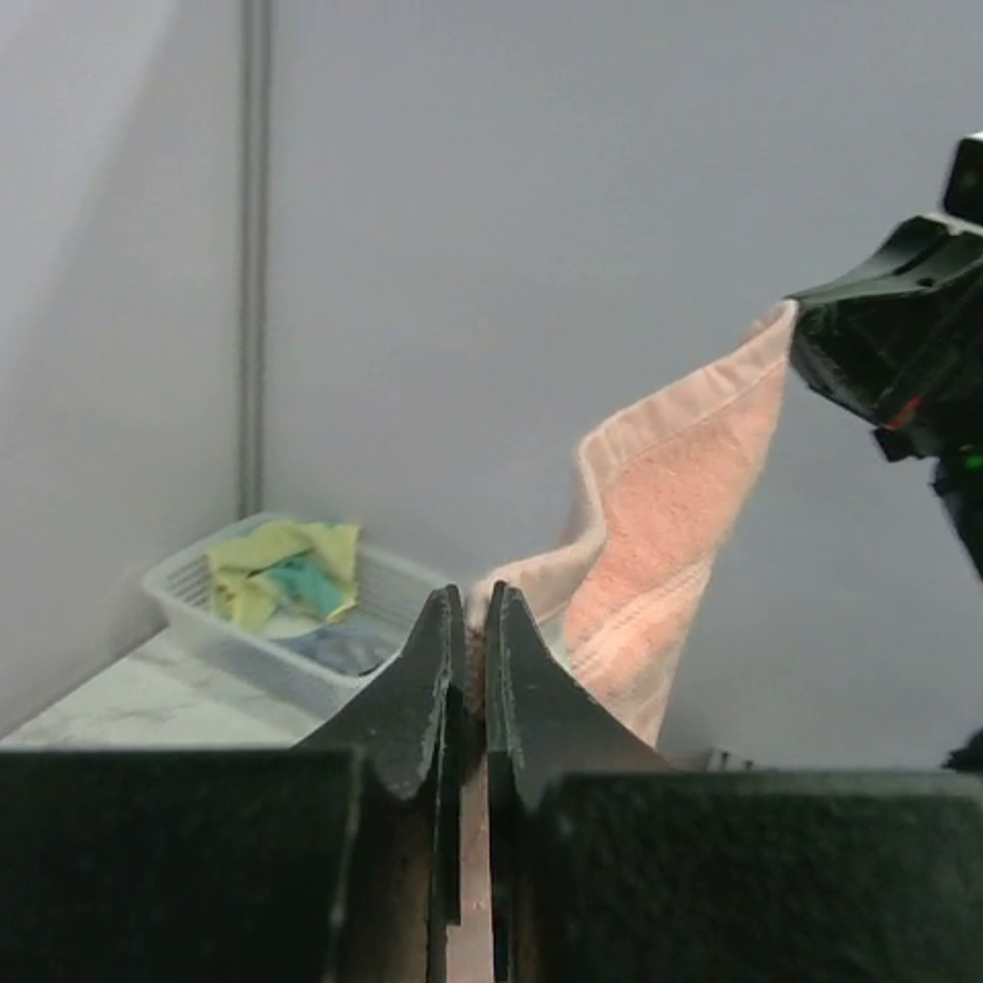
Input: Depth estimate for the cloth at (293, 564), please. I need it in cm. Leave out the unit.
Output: 114.4
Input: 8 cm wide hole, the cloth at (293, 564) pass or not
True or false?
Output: False
